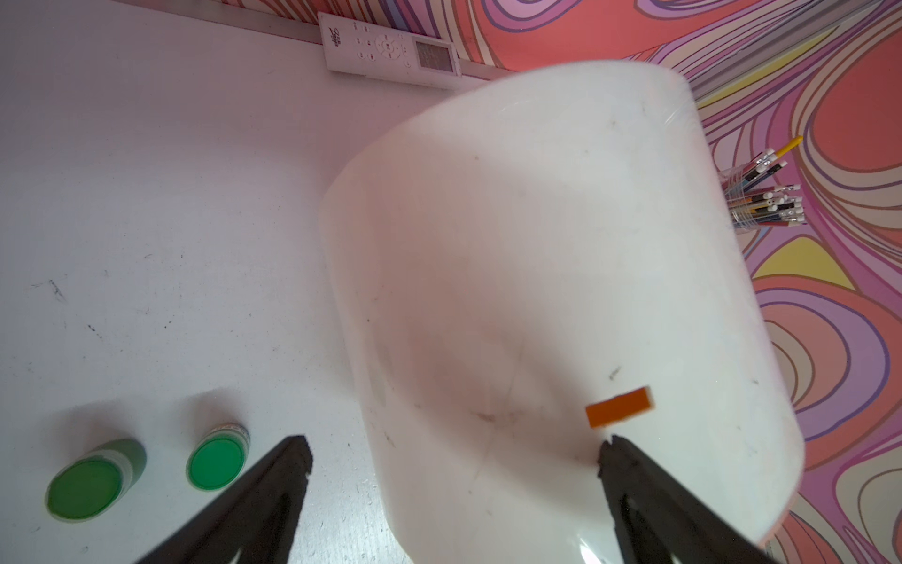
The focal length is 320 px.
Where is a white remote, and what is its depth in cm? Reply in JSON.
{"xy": [368, 50], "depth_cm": 32.2}
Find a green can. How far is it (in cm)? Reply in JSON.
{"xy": [217, 459], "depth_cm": 21.3}
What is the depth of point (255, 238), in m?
0.268
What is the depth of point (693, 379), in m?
0.109
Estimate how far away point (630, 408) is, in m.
0.105
